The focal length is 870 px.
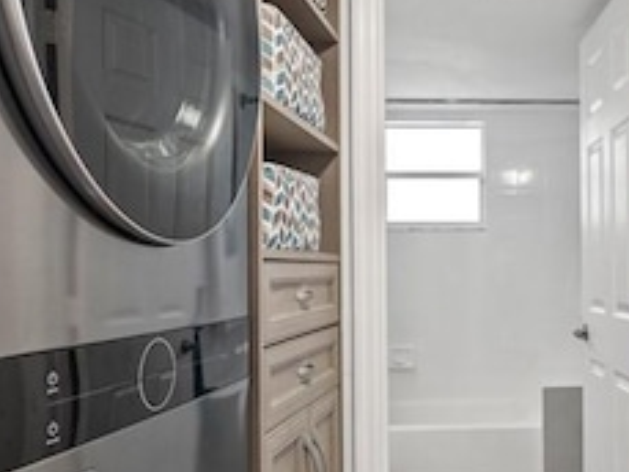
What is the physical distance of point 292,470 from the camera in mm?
1808

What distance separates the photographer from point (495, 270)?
4676mm

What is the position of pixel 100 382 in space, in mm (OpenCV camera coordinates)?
(-216, 159, 1009)

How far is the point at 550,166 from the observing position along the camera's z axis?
15.1 feet

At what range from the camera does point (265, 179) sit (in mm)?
1747

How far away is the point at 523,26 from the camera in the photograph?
347 cm

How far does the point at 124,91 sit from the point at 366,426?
1496 millimetres

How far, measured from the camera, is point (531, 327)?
4.64m

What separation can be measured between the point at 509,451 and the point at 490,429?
147mm

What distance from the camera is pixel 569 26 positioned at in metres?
3.45

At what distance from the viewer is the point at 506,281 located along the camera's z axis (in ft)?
15.3

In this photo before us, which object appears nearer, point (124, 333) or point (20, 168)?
point (20, 168)

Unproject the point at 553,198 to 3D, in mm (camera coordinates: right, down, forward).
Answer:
(1304, -209, 4622)

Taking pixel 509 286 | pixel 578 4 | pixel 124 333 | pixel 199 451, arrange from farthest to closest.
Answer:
pixel 509 286 → pixel 578 4 → pixel 199 451 → pixel 124 333

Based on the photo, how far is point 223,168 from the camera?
4.31 ft

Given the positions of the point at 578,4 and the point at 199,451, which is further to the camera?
the point at 578,4

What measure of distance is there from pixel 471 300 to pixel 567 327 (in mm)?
554

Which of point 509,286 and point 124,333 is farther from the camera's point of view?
point 509,286

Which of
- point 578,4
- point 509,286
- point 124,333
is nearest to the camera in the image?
point 124,333

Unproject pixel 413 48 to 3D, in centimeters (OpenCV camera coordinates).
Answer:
(45, -83, 389)

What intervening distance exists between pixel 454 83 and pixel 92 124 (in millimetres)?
3681

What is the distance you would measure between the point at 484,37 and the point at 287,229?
210cm

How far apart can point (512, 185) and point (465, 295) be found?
0.66 metres
